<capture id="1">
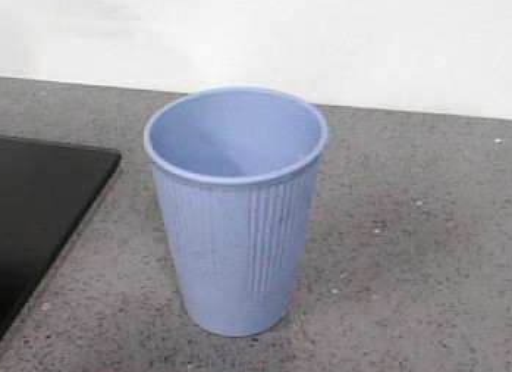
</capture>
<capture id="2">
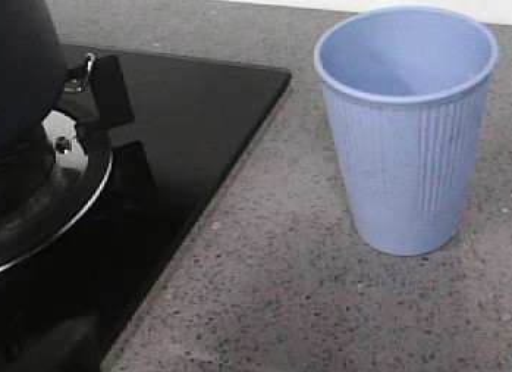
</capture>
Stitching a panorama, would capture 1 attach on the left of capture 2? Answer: no
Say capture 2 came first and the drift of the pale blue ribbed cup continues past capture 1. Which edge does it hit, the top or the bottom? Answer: the bottom
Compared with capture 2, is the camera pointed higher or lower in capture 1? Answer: higher
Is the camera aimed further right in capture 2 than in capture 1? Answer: no
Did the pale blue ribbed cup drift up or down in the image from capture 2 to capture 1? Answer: down
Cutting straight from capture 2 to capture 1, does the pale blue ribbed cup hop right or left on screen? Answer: left
